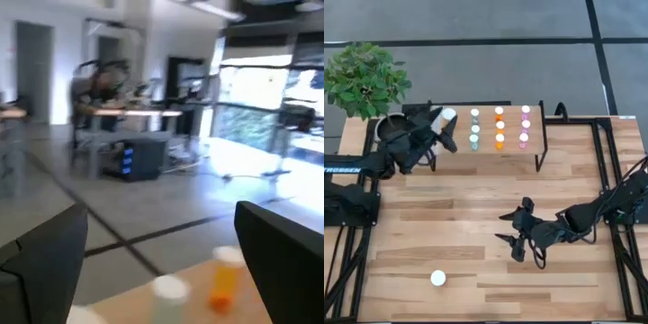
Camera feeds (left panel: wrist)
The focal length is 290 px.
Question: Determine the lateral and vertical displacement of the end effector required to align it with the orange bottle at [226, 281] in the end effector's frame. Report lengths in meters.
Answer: 0.078 right, 0.145 down

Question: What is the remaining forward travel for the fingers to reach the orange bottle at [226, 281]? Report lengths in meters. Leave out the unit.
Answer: 0.128

